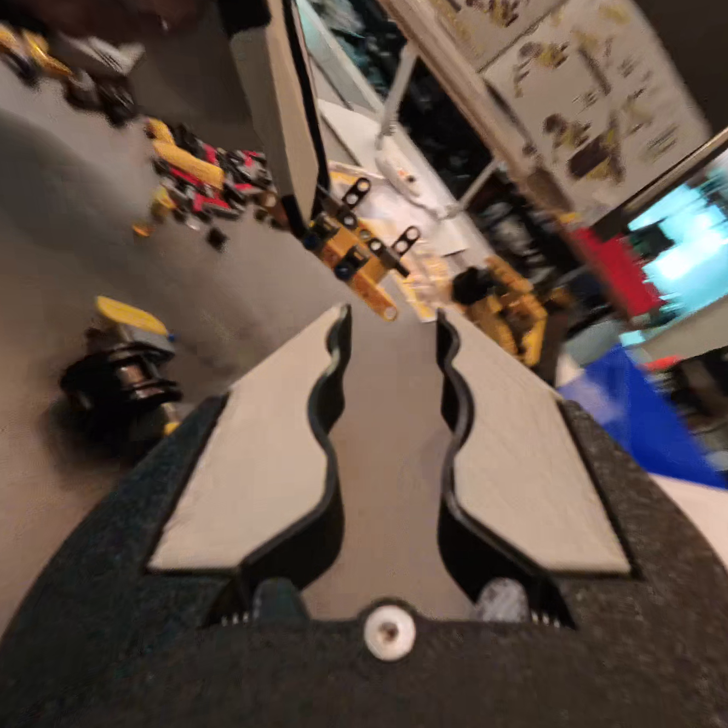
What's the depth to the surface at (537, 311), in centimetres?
I'd estimate 37.7 cm.
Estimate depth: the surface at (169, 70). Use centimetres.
Approximately 15.6 cm.
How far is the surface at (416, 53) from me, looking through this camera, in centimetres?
Close to 44.8 cm.
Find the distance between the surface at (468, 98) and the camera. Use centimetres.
Depth: 40.0 cm.
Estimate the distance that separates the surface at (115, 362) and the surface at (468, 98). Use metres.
It's about 0.397 m.
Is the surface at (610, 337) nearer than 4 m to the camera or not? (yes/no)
Yes
